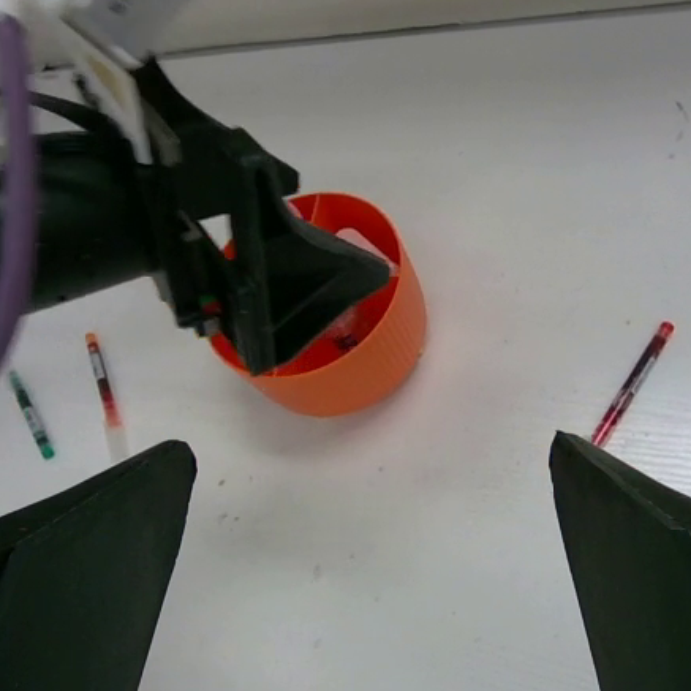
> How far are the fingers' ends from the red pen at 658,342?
336 mm from the fingertips.
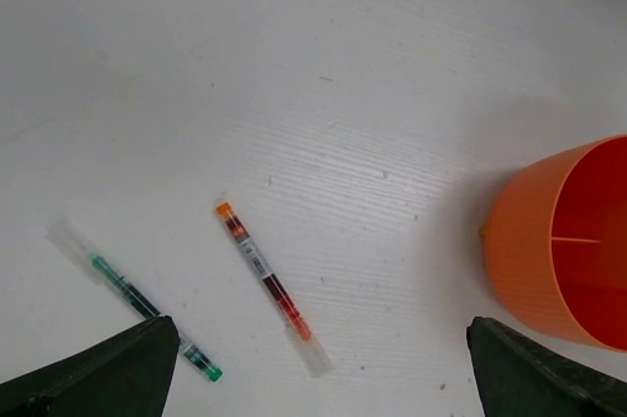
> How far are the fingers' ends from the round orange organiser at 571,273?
261 mm from the fingertips.
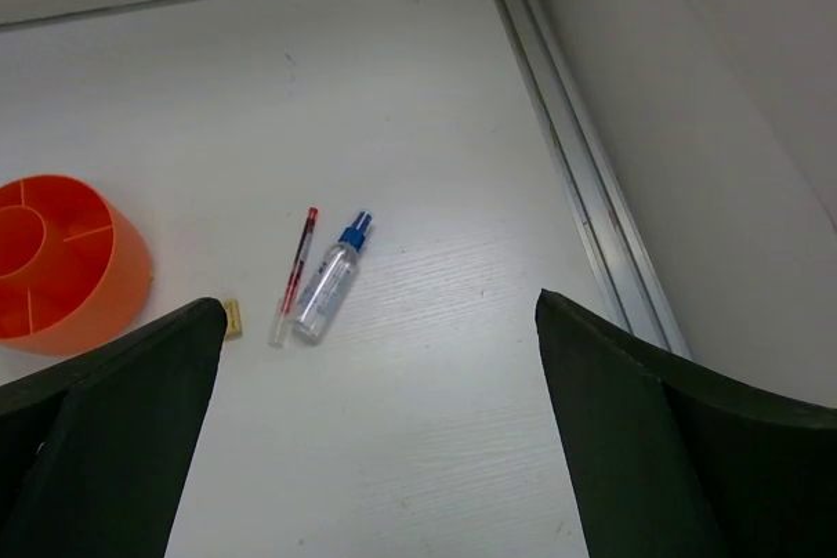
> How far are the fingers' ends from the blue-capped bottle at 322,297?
357 mm from the fingertips.
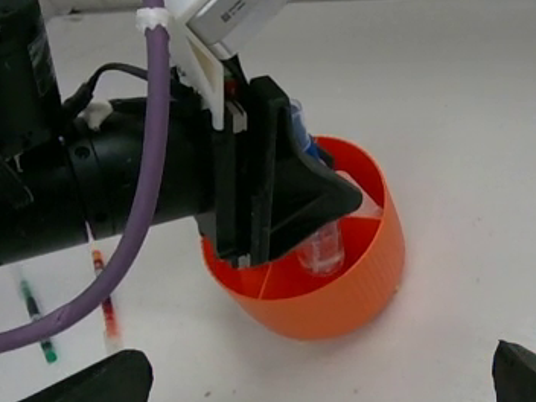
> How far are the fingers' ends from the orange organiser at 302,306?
271 mm from the fingertips.
